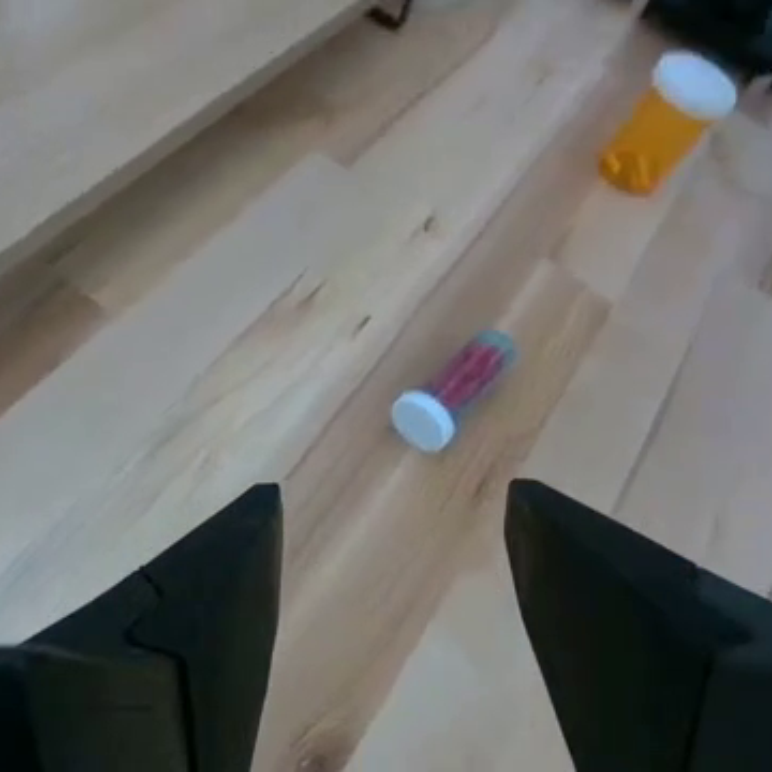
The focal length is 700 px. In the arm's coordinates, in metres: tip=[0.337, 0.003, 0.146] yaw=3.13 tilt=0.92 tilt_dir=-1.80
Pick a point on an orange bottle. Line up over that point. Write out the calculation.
Orange bottle: at (693, 97)
Going straight down, the gripper lands at: (244, 673)
Gap right in the image ≈ 0.207 m
Gap up in the image ≈ 0.277 m
Image right, in the arm's axes = (cos(yaw), sin(yaw)) = (cos(3.13), sin(3.13)) = (-1.000, 0.012)
Image up, in the arm's axes = (-sin(yaw), cos(yaw)) = (-0.012, -1.000)
Move = gap right × image right + gap up × image up = 0.207 × (-1.000, 0.012) + 0.277 × (-0.012, -1.000) = (-0.210, -0.275) m
New position = tip + move = (0.337, 0.003) + (-0.210, -0.275) = (0.127, -0.272) m
Length of the move = √((-0.210)² + (-0.275)²) = 0.346 m
Lined up to begin with (within 0.02 m)? 0.346 ≥ 0.02, so no
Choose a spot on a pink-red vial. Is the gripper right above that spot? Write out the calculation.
Pink-red vial: at (425, 410)
Going straight down, the gripper lands at: (244, 673)
Gap right in the image ≈ 0.063 m
Gap up in the image ≈ 0.098 m
Image right, in the arm's axes = (cos(yaw), sin(yaw)) = (cos(3.13), sin(3.13)) = (-1.000, 0.012)
Image up, in the arm's axes = (-sin(yaw), cos(yaw)) = (-0.012, -1.000)
Move = gap right × image right + gap up × image up = 0.063 × (-1.000, 0.012) + 0.098 × (-0.012, -1.000) = (-0.064, -0.097) m
New position = tip + move = (0.337, 0.003) + (-0.064, -0.097) = (0.273, -0.094) m
Length of the move = √((-0.064)² + (-0.097)²) = 0.116 m
Lined up (within 0.02 m)? 0.116 ≥ 0.02, so no
